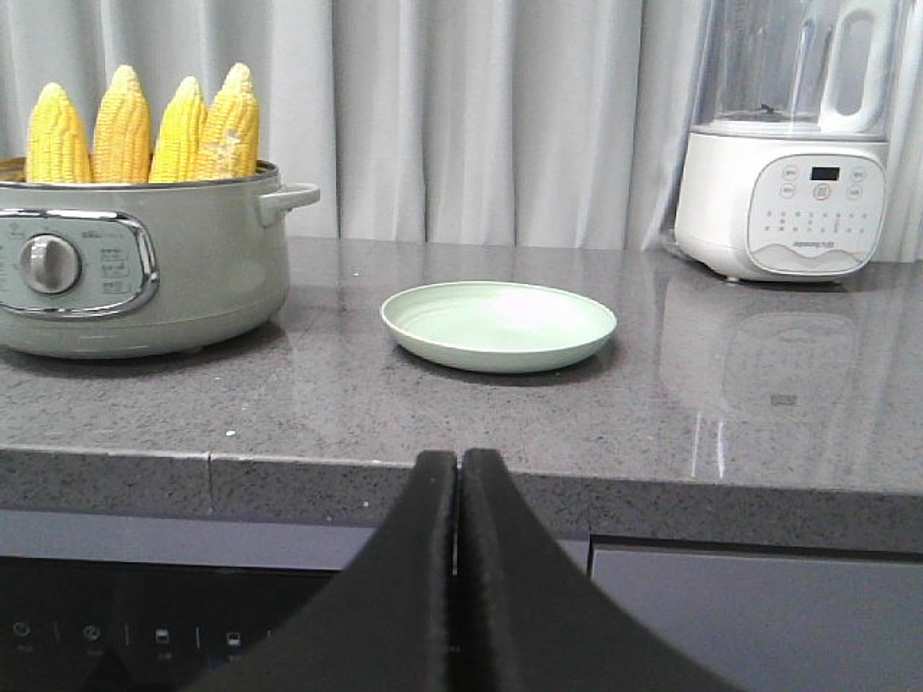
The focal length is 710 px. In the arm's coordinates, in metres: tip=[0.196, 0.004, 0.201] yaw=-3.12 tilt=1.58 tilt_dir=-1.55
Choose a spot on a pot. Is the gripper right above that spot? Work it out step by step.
Pot: at (117, 270)
Spot straight below the gripper: below the image
Offset right in the image ~ -0.225 m
Offset up in the image ~ 0.363 m
Image right, in the arm's axes = (cos(yaw), sin(yaw)) = (cos(-3.12), sin(-3.12)) = (-1.000, -0.022)
Image up, in the arm's axes = (-sin(yaw), cos(yaw)) = (0.022, -1.000)
Move = offset right * image right + offset up * image up = -0.225 * (-1.000, -0.022) + 0.363 * (0.022, -1.000) = (0.233, -0.358) m
New position = tip + move = (0.196, 0.004) + (0.233, -0.358) = (0.429, -0.354) m
Distance to move = sqrt(0.233**2 + (-0.358)**2) = 0.427 m
Lined up (within 0.02 m)? 0.427 >= 0.02, so no
